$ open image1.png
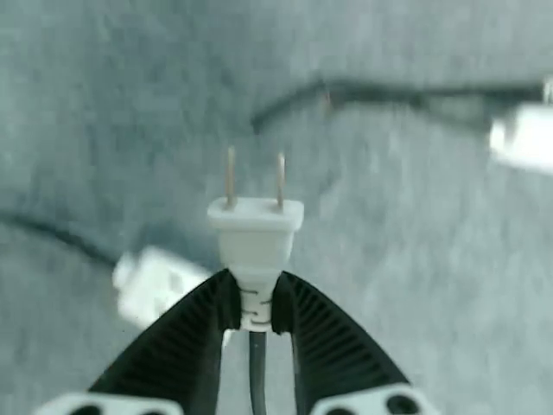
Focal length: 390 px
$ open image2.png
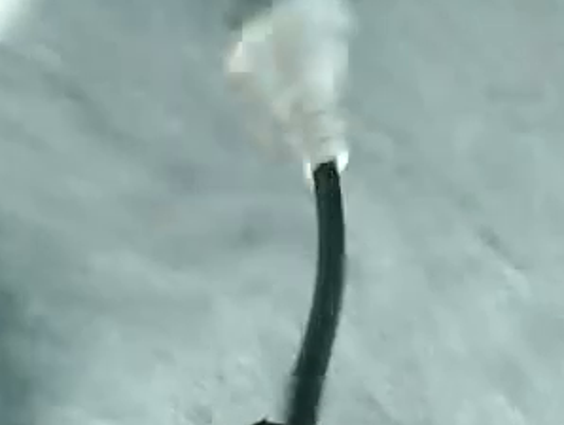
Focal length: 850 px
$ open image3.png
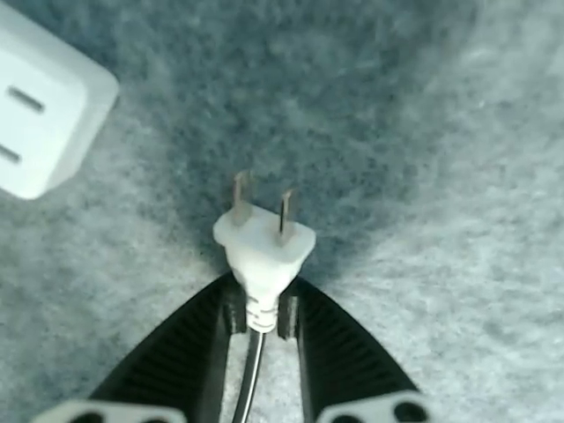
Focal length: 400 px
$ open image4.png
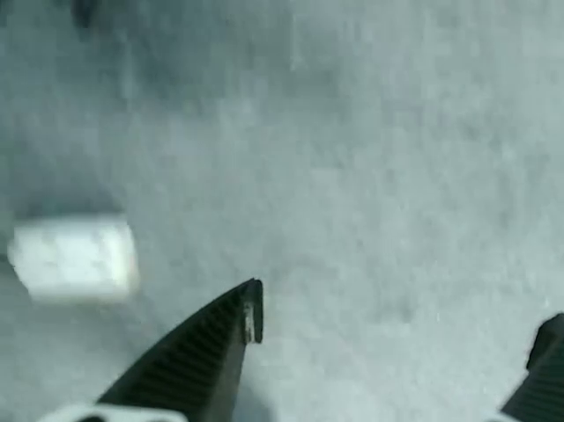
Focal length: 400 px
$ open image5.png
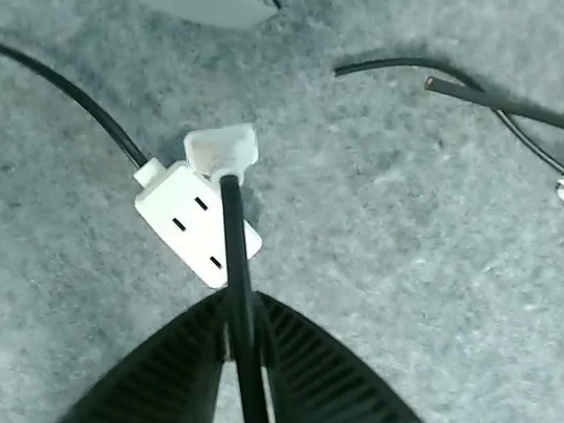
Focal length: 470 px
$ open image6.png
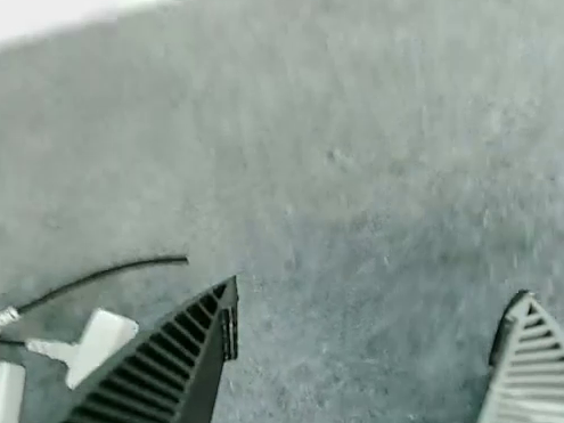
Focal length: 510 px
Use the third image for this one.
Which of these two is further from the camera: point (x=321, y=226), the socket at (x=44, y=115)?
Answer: point (x=321, y=226)
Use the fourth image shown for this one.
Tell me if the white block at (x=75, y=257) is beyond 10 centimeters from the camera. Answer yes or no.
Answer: yes
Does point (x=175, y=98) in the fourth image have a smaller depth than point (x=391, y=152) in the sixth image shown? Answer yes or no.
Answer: yes
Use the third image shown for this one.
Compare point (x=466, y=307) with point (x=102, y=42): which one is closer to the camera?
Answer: point (x=102, y=42)
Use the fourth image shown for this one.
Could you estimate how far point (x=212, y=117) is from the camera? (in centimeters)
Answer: 18.5
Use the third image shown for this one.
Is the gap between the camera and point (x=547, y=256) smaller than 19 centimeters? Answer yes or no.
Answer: yes
